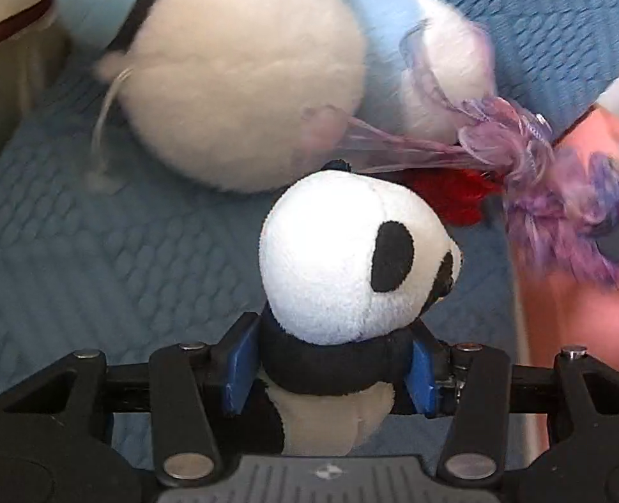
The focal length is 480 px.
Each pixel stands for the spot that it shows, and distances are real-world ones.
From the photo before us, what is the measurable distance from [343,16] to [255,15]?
47 millimetres

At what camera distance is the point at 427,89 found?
0.786 ft

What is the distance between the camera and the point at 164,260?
243 mm

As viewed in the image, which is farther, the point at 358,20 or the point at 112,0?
the point at 358,20

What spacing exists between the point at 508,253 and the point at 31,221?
0.346 metres

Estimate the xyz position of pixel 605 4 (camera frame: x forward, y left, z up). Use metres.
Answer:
(0.257, -0.203, 0.170)

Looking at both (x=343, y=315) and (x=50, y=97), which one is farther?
(x=50, y=97)

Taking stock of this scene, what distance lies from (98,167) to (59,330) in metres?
0.094

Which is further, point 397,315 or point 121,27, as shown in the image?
point 121,27

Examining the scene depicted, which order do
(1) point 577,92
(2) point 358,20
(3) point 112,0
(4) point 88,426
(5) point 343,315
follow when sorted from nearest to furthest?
1. (4) point 88,426
2. (5) point 343,315
3. (3) point 112,0
4. (2) point 358,20
5. (1) point 577,92

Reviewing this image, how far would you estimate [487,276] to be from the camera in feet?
1.144

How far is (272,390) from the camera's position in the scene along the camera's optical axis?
0.132 metres

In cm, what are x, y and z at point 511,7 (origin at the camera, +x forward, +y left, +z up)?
(27.9, -13.6, 16.6)

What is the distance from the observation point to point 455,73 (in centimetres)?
24.1

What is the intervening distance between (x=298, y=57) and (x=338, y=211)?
0.110 meters

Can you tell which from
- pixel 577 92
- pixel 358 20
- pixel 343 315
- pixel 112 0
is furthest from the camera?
pixel 577 92

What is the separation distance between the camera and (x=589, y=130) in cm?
32.5

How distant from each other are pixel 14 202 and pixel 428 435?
10.22 inches

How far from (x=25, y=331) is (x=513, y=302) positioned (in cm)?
32.8

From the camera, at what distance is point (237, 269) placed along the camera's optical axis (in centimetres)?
25.8

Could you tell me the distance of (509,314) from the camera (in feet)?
1.118

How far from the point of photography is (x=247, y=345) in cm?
12.4

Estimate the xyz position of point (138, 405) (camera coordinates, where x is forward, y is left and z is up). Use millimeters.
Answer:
(100, 38, -35)
